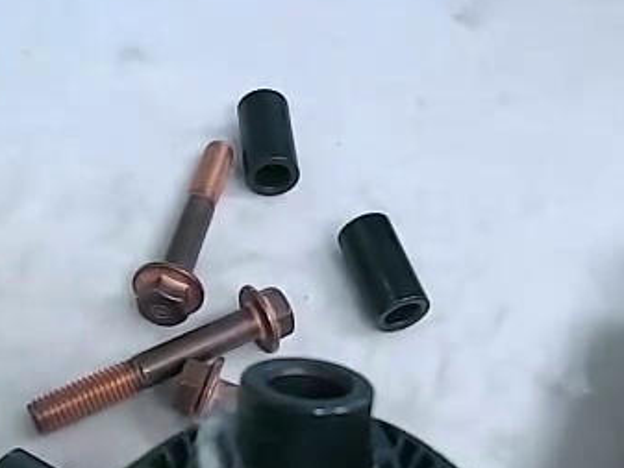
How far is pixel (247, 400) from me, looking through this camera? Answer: The depth is 4.7 inches.
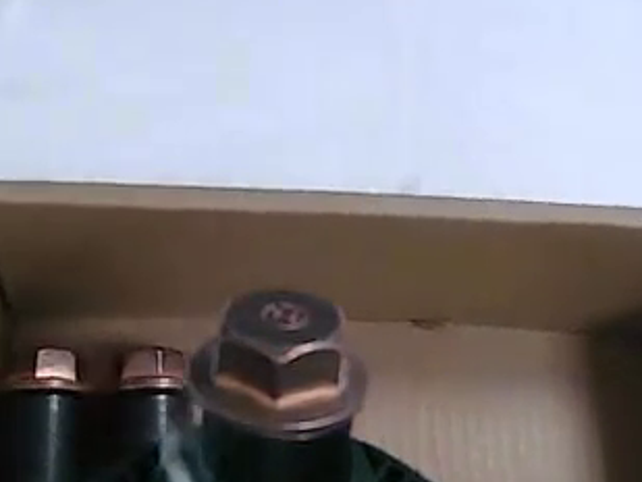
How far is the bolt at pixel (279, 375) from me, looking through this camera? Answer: The depth is 4.3 inches.
